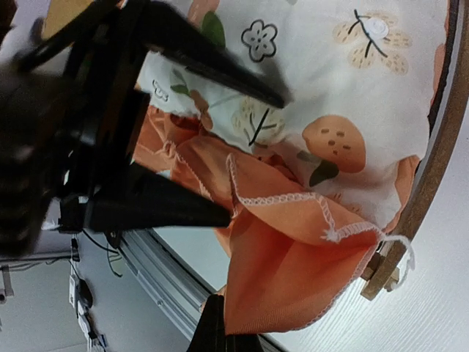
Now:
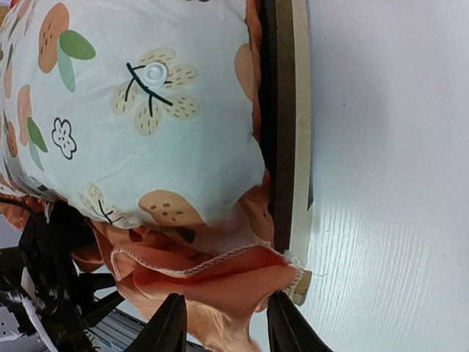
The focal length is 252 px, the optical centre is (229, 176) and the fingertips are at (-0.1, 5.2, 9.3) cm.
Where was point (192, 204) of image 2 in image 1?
[365, 144]
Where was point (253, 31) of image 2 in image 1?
[446, 38]
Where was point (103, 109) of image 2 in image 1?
[323, 31]
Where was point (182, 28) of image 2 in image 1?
[403, 7]
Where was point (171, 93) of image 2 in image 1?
[387, 48]
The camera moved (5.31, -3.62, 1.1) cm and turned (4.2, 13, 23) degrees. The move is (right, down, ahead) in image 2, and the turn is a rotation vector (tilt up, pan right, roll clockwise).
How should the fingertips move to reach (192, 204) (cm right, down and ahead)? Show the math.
In image 1: (365, 144)
Lens distortion: too large to triangulate
Estimated depth ~ 11.7 cm
Right of the camera = (x - centre x) * depth / focal length = (192 - 229) * 11.7 / 252 = -1.7 cm
Down from the camera = (y - centre y) * depth / focal length = (204 - 176) * 11.7 / 252 = 1.3 cm
Offset = (right, down, depth) - fingertips = (-1.7, 1.3, 11.7) - (-0.1, 5.2, 9.3) = (-1.6, -3.9, 2.4) cm
Between the fingers? no
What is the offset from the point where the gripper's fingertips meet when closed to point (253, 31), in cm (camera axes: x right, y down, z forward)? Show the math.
In image 1: (446, 38)
Lens distortion: too large to triangulate
Estimated depth ~ 11.1 cm
Right of the camera ~ 1.2 cm
Down from the camera ~ -7.2 cm
Offset = (right, down, depth) - fingertips = (1.2, -7.2, 11.1) - (-0.1, 5.2, 9.3) = (1.3, -12.4, 1.8) cm
Between the fingers? no
